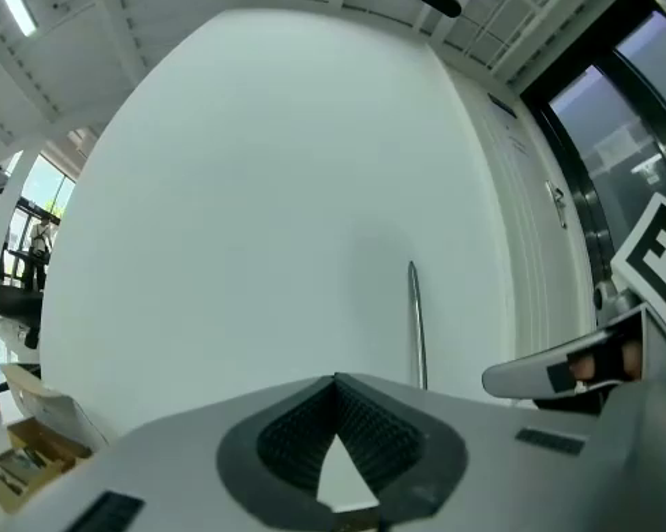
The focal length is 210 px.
Ranking the point at 315,124 and the broom handle at 418,319 by depth, the farther comes out as the point at 315,124.
The real-world distance between the point at 476,377 and the point at 217,158 is approximately 925 mm.
The point at 476,377 appears at a camera distance of 478 mm.
The picture puts the point at 440,183 at a depth of 601 mm.
